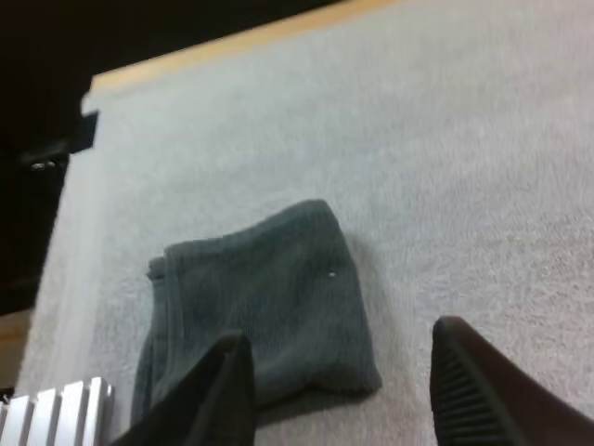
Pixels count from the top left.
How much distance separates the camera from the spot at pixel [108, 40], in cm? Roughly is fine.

around 85 cm

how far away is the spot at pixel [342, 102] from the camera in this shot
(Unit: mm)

around 565 mm

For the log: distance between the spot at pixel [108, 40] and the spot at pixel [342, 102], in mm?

around 468 mm

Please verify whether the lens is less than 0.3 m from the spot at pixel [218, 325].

no

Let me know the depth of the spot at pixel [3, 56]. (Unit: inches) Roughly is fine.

around 34 in

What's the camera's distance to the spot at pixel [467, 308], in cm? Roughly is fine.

around 35 cm

